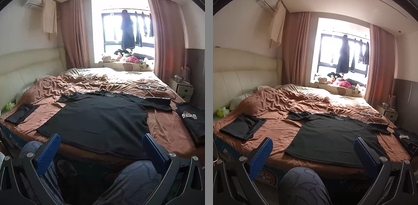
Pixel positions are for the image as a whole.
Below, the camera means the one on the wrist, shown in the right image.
> Of the two, the dark garment at (242, 128) and pixel (326, 126), which is closest to the camera?
the dark garment at (242, 128)
> Give me the range from the camera to pixel (261, 81). Measure in cm.
120.7 cm
> How far does the camera sit from the brown sheet at (280, 129) (cm)?
57.6 cm
> Distance of pixel (266, 32) from the lens (cm)?
107.0 cm
> Can you tell how far pixel (236, 63) is from the camera (cm)?
71.5 cm
> how far away is pixel (275, 97) from the camera in this shot
Measure in cm.
99.0 cm
